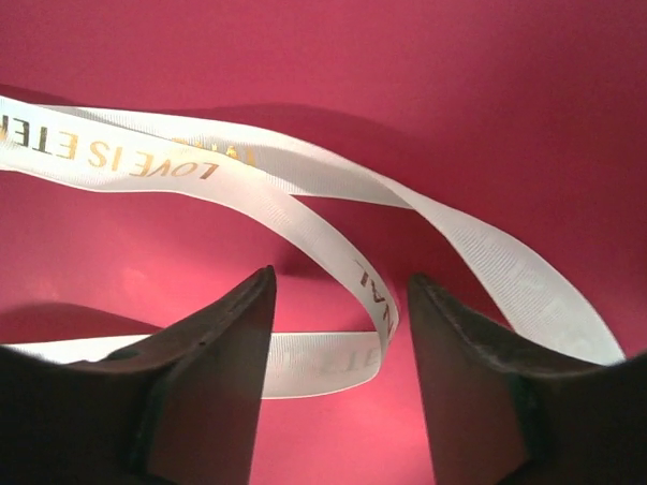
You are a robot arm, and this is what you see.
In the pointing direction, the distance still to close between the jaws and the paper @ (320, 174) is 2.1cm.
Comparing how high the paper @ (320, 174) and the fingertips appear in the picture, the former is higher.
